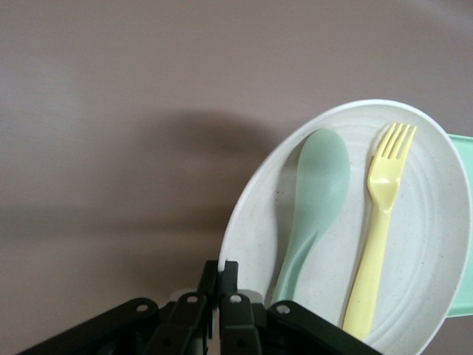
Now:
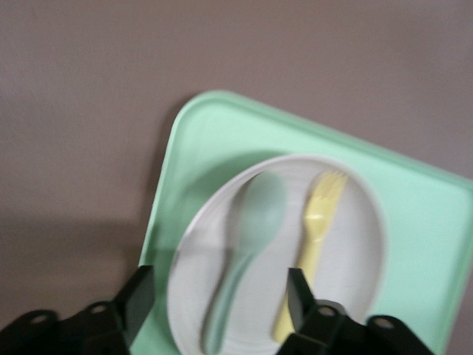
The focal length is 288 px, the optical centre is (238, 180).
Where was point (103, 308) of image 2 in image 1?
on the gripper
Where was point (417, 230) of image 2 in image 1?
out of view
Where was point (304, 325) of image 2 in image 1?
on the gripper
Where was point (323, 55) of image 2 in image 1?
[450, 92]
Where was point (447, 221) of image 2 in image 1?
out of view
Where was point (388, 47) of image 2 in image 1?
out of view
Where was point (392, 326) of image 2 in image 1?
on the gripper
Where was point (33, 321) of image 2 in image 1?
on the gripper
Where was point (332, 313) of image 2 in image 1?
on the gripper
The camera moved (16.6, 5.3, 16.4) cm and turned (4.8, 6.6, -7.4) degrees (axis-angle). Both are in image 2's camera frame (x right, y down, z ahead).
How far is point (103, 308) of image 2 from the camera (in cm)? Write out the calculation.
In image 1: it moves with the camera, so can't triangulate
Depth ≈ 11.3 cm
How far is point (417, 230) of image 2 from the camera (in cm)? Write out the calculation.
In image 1: out of view, so can't triangulate
Depth ≈ 28.5 cm
